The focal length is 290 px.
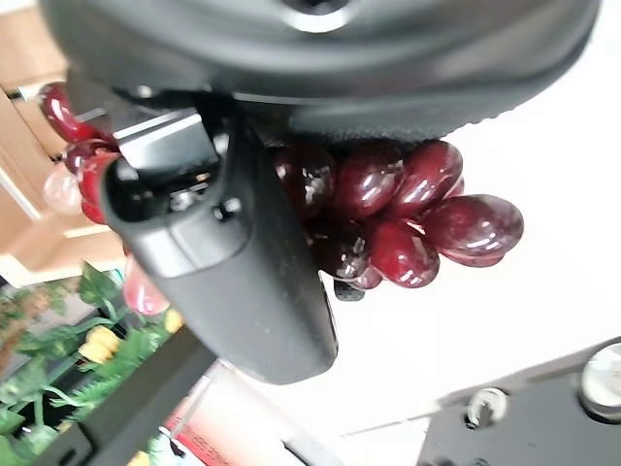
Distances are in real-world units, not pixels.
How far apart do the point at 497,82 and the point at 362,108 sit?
0.03 metres

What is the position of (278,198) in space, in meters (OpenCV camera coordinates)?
(-0.007, -0.010, 0.067)

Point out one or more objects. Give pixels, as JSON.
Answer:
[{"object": "glossy red berries", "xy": [388, 218]}]

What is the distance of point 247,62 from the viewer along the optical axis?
0.05m

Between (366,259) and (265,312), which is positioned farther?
(366,259)

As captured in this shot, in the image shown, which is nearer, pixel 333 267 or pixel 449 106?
pixel 449 106

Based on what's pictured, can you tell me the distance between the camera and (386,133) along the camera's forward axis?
7.6 centimetres

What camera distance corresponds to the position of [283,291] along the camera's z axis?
0.216ft

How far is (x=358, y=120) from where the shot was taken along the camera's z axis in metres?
0.07

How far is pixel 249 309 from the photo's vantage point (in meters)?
0.06

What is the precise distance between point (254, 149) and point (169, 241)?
0.085 feet

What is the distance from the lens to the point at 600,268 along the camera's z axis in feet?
1.84

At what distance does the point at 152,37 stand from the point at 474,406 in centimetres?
120.3

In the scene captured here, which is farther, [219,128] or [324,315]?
[324,315]

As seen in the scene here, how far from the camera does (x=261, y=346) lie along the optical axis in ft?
0.23

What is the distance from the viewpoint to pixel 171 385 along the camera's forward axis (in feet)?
0.65

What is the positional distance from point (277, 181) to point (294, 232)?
0.01 meters

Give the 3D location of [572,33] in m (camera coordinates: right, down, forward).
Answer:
(0.046, -0.036, 0.049)
